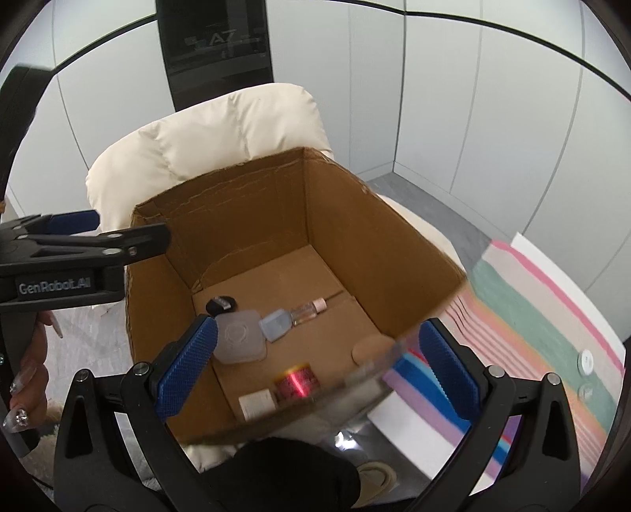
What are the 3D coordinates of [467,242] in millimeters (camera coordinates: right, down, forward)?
(749, -34, 1041)

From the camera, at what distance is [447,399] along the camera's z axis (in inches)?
9.76

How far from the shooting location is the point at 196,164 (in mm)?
409

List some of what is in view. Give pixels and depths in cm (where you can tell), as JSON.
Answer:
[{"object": "red can", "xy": [296, 383], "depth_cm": 27.2}, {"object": "white round lid", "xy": [586, 360]}, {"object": "small clear jar", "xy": [585, 391]}, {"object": "open cardboard box", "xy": [355, 221], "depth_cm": 31.7}, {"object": "black round puff", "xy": [221, 304], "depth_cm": 37.2}, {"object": "beige disc", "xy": [369, 349], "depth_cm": 33.4}]

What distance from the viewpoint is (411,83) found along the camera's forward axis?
1.004 meters

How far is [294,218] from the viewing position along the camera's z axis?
0.441 m

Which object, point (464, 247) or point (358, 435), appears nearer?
point (358, 435)

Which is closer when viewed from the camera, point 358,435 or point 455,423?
point 455,423

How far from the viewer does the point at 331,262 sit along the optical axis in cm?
44.2

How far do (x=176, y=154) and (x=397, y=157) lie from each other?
52.46 inches

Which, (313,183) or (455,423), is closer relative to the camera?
(455,423)

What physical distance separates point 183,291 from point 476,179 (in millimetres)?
1263

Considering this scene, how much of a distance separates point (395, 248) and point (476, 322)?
21.7 cm

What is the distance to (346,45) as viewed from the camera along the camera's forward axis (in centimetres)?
76.4

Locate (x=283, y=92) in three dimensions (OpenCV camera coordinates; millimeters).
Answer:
(-69, -331, 437)

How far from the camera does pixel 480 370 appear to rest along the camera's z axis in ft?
0.211

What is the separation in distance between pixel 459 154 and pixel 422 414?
46.51 inches

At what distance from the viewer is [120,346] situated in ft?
2.417
